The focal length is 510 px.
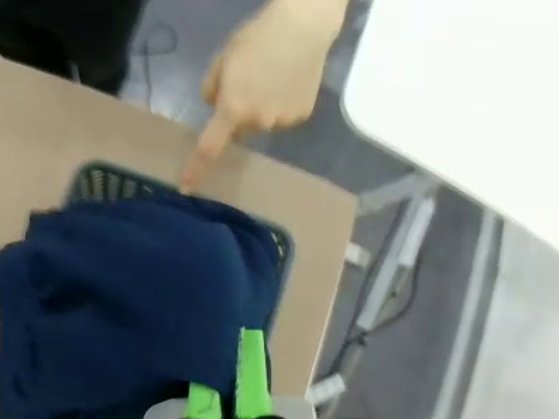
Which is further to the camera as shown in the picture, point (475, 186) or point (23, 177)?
point (475, 186)

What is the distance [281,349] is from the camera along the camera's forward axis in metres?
0.593

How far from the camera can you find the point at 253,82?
367mm

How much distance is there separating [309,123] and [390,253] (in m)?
0.517

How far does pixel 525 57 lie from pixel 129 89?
1.133 meters

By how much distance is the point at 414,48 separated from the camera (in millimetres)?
781

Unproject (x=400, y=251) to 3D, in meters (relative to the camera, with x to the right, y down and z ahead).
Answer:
(0.414, 0.140, 1.726)

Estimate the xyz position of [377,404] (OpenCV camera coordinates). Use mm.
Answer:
(332, 635, 1594)

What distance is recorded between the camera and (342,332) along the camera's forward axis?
5.277 ft

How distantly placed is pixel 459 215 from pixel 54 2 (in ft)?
5.280

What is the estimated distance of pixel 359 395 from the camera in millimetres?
1579

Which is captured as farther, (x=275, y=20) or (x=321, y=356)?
(x=321, y=356)

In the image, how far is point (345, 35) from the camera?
6.077 feet

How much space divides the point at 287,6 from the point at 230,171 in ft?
0.922

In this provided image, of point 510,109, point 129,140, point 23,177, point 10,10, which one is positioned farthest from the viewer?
point 510,109

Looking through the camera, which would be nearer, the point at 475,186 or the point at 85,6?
the point at 85,6

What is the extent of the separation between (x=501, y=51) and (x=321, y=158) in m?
0.907

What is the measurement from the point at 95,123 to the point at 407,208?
1.388 metres

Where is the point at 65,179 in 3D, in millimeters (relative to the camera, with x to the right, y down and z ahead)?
(-241, -37, 549)

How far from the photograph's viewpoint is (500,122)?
0.814 m

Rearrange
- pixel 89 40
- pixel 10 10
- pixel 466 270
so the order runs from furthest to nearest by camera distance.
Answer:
pixel 466 270 → pixel 89 40 → pixel 10 10

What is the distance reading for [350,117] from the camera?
70.8 cm

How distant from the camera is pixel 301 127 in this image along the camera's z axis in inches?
67.64
